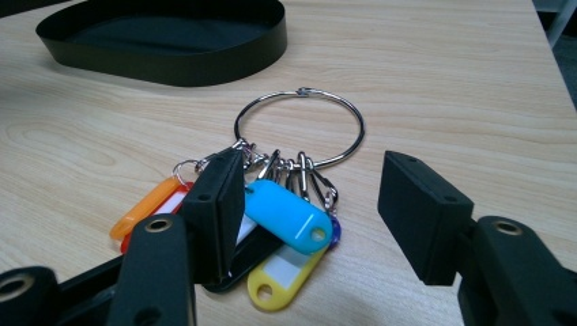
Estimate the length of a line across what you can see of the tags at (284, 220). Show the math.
Actual size ≈ 2.1 cm
Edge pixels: (275, 235), (299, 197)
Apparent size = √((299 − 275)² + (235 − 197)²) = 45 px
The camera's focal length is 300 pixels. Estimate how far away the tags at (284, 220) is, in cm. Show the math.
Distance = focal length × actual size / apparent size = 300 × 2.1 / 45 = 14.0 cm
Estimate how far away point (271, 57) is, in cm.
27.5
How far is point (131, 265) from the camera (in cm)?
5.6
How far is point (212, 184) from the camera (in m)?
0.080
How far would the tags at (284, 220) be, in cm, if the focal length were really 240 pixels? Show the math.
Distance = focal length × actual size / apparent size = 240 × 2.1 / 45 = 11.2 cm
